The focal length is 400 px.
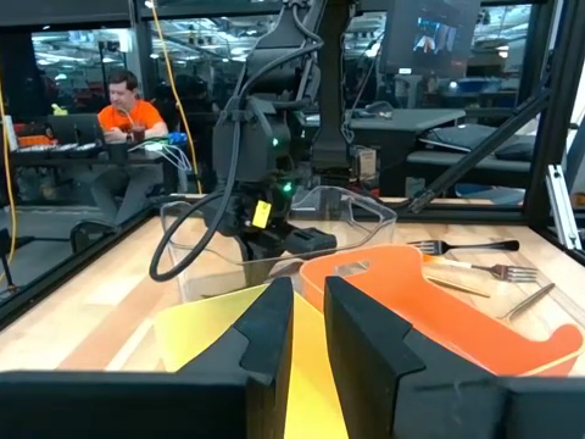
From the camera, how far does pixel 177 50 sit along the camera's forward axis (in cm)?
330.3

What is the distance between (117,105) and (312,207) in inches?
89.26

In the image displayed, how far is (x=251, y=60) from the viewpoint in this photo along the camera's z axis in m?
0.415

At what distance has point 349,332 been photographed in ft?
0.265

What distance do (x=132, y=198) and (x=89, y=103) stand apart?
1.393 meters

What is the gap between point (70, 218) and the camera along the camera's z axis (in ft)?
11.379

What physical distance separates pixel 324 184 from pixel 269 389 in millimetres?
711

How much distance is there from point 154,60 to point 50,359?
3447 millimetres

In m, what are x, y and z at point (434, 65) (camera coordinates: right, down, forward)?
(0.409, -0.446, 1.167)

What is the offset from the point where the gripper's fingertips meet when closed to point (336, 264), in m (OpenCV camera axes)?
(0.041, 0.025, 0.299)

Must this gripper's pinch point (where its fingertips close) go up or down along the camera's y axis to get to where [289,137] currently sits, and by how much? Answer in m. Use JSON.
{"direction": "up", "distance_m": 0.101}

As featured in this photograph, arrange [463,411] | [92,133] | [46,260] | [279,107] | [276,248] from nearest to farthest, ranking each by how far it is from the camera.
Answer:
[463,411], [279,107], [276,248], [92,133], [46,260]

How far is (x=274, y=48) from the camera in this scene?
0.427 metres

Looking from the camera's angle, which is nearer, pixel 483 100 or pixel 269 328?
pixel 269 328

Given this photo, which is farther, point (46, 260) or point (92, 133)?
point (46, 260)

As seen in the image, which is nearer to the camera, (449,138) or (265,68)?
(265,68)

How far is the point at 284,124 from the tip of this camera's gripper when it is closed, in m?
0.295

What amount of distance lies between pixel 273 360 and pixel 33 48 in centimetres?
426.8

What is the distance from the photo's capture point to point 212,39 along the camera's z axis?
128.57 inches

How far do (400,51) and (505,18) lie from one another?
289.2 cm

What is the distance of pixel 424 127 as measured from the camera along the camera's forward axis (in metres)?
1.046

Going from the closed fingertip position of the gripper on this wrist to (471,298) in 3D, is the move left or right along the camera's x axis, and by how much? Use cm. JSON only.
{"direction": "right", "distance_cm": 21.1}

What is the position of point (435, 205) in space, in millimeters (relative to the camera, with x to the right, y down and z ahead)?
(273, -27, 774)

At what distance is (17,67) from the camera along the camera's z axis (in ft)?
10.954

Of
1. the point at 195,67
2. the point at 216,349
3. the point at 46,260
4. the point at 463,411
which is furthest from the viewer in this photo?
the point at 195,67

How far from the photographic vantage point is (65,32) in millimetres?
3302

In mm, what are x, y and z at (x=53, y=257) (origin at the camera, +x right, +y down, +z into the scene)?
(-1685, 270, 2662)
